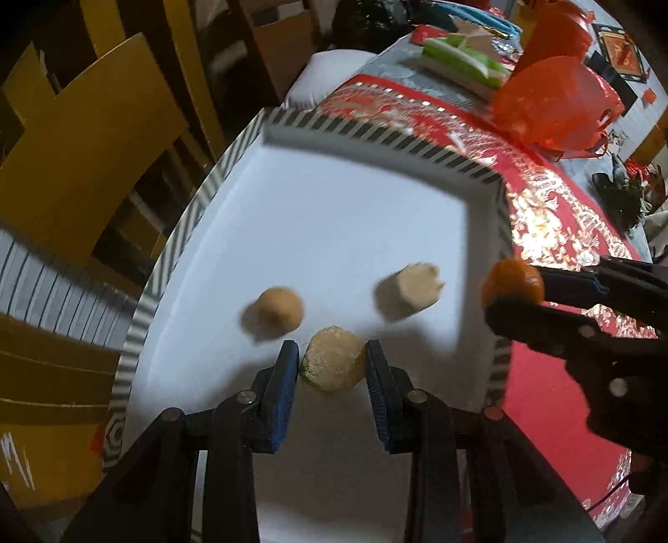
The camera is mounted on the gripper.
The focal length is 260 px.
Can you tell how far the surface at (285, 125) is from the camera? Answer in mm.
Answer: It's about 198 mm away.
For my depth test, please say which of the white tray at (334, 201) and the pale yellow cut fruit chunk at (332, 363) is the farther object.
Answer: The white tray is further away.
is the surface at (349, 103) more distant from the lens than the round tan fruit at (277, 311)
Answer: Yes
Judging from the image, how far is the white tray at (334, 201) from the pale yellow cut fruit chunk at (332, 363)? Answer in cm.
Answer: About 13 cm apart.
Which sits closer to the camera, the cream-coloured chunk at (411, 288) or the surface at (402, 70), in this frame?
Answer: That would be the cream-coloured chunk at (411, 288).
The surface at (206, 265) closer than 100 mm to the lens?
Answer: No
